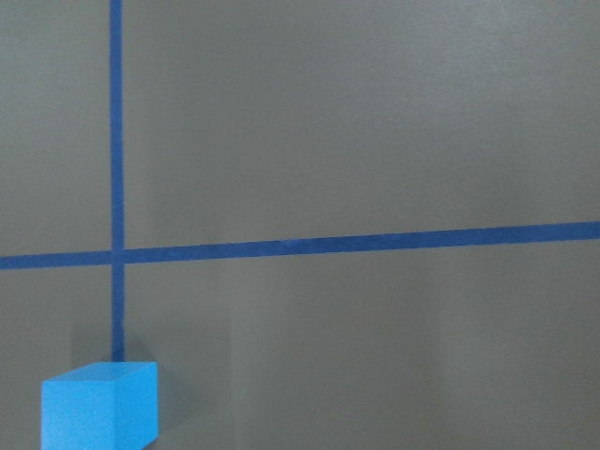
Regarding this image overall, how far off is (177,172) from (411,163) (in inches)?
6.25

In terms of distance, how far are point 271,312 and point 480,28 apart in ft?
0.731

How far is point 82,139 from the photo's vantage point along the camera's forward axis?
1.052 ft

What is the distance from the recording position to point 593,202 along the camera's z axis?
250 millimetres

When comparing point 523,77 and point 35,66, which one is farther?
point 35,66

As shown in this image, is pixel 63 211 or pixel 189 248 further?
pixel 63 211

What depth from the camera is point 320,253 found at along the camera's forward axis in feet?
0.917

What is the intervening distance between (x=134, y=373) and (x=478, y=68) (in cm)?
28.6

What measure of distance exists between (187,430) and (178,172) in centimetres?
17.6

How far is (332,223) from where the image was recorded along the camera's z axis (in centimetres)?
27.9

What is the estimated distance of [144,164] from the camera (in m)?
0.309

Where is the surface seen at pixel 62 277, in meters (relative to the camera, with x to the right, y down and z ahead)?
(-0.174, 0.040, 0.316)

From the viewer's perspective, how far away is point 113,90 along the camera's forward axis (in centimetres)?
31.8

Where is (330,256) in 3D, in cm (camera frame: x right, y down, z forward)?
(1.9, 2.1, 27.8)

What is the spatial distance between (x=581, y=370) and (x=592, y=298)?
0.137 feet

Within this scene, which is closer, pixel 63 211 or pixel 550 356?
pixel 550 356

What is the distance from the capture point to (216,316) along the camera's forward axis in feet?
0.954

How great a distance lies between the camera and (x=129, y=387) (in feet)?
0.868

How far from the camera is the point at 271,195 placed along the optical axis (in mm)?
289

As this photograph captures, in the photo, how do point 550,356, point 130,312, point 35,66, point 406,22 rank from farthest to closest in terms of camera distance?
point 35,66, point 130,312, point 406,22, point 550,356

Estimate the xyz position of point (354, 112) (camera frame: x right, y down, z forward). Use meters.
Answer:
(0.036, -0.072, 0.281)

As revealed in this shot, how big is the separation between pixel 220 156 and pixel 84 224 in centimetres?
11.4

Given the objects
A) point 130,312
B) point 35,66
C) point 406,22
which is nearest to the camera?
point 406,22
